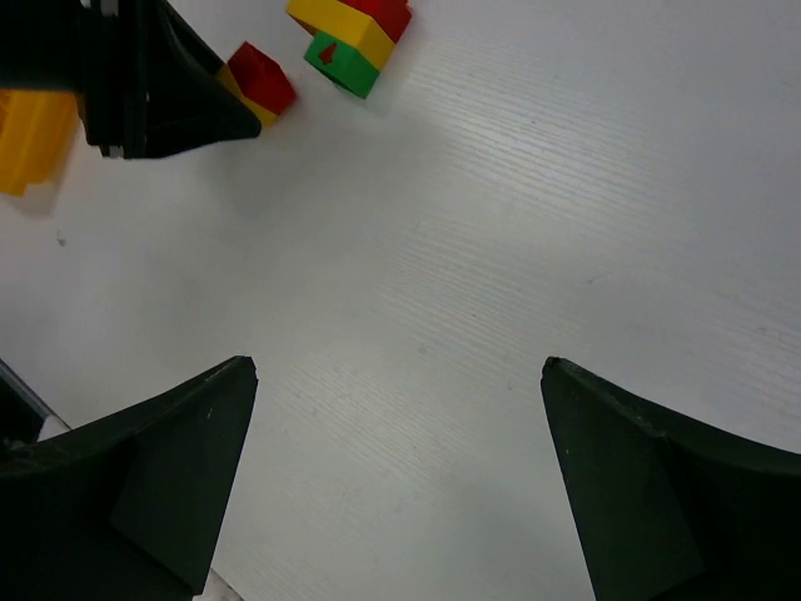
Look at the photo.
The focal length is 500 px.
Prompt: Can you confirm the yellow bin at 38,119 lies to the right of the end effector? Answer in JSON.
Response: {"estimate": false}

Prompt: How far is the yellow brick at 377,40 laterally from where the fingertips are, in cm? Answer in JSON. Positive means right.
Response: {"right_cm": -1.3}

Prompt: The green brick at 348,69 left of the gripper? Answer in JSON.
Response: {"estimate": true}

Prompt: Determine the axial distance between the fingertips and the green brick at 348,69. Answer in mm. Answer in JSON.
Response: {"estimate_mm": 205}

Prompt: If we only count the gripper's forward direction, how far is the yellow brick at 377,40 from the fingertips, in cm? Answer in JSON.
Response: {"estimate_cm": 22.1}

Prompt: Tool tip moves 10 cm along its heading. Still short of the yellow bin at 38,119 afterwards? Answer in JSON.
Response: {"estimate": true}

